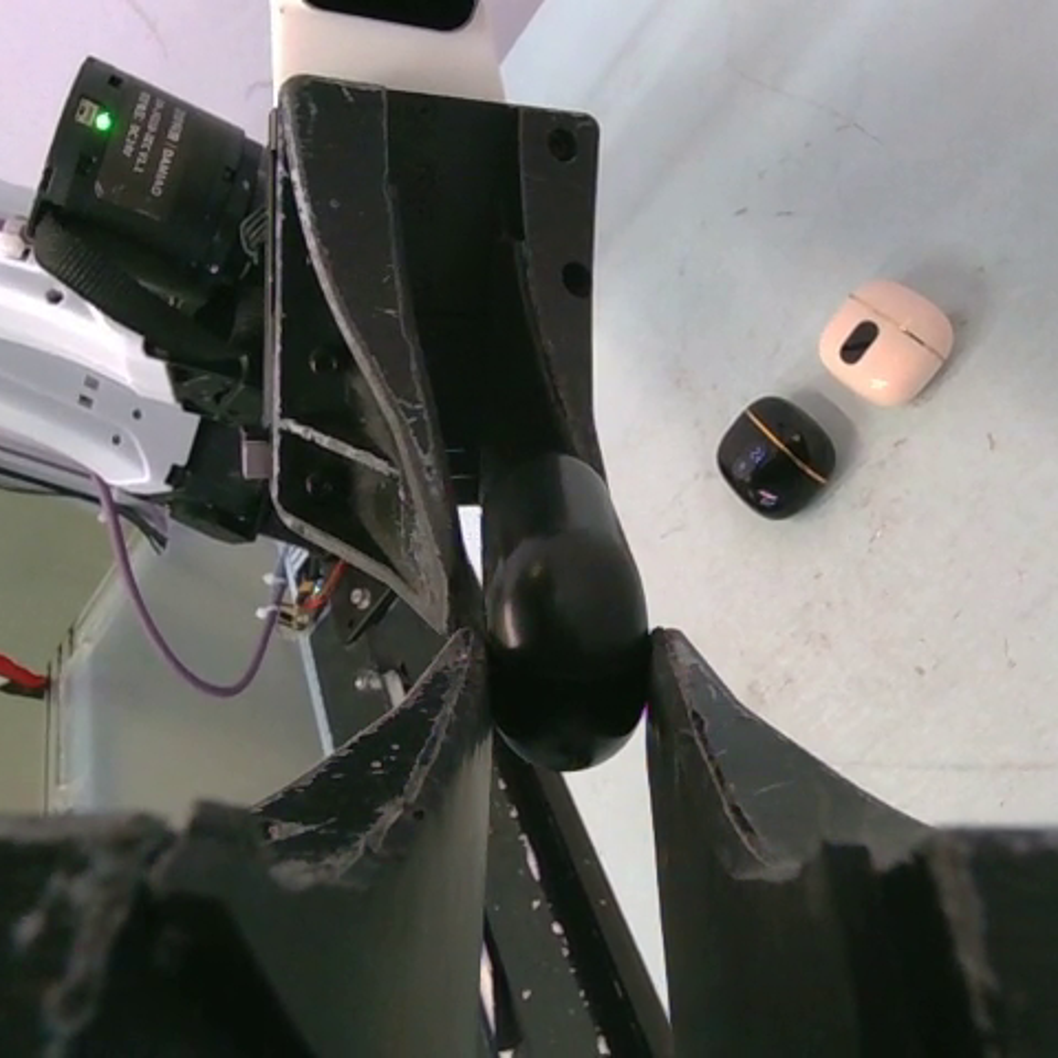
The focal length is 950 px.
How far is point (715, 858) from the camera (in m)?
0.07
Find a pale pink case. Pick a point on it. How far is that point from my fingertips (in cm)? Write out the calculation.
Where the fingertips would meet: at (571, 644), depth ~ 14.9 cm
Pale pink case: at (889, 329), depth ~ 37.3 cm
Ahead = object depth - fingertip depth = 37.3 - 14.9 = 22.4 cm
Right of the fingertips ~ 12.4 cm
Down from the fingertips ~ -9.7 cm
Distance = sqrt(ahead**2 + right**2 + down**2) = sqrt(22.4**2 + 12.4**2 + (-9.7)**2) = 27.4 cm
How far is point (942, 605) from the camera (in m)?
0.35
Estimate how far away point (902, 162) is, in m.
0.42
